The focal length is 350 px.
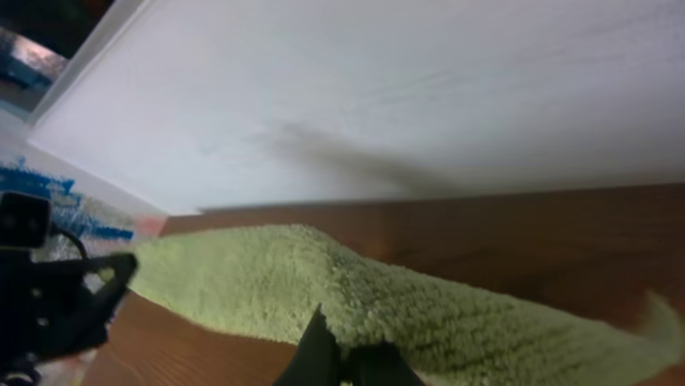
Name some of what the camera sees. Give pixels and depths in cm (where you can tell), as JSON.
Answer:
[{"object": "cloth", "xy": [429, 311]}, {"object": "white wall", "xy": [374, 97], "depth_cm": 37.0}]

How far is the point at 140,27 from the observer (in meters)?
0.402

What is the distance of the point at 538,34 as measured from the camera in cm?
25.7

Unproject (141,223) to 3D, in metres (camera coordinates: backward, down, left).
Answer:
(-1.120, 0.104, 0.641)

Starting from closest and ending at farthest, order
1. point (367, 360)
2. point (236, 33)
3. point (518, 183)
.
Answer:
point (367, 360)
point (236, 33)
point (518, 183)

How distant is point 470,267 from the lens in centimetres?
37.7

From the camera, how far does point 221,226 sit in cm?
76.7

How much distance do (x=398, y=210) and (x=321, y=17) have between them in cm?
26.9

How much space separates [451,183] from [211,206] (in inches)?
24.28

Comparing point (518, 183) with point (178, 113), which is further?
point (178, 113)

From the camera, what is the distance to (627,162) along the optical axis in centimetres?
31.8

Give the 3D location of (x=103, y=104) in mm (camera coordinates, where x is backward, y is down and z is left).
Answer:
(-610, -154, 419)

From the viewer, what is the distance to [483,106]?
0.329 meters

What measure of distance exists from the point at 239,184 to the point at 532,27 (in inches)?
22.06

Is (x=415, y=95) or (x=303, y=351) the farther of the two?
(x=415, y=95)

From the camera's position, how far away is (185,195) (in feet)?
2.850

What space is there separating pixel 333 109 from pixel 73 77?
489 mm

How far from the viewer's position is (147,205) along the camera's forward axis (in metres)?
1.110
